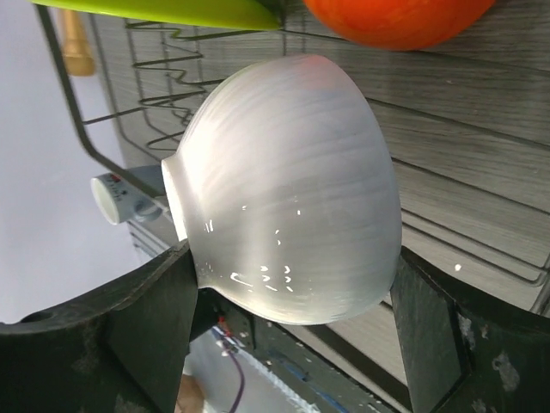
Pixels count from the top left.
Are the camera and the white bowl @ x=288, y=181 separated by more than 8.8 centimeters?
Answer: Yep.
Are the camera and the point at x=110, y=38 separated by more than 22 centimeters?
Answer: Yep.
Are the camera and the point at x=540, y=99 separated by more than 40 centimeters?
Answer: Nope.
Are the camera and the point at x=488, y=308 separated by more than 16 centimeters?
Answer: Nope.
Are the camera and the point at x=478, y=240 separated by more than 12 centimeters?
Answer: Yep.
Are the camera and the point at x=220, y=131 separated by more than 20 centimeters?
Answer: Nope.
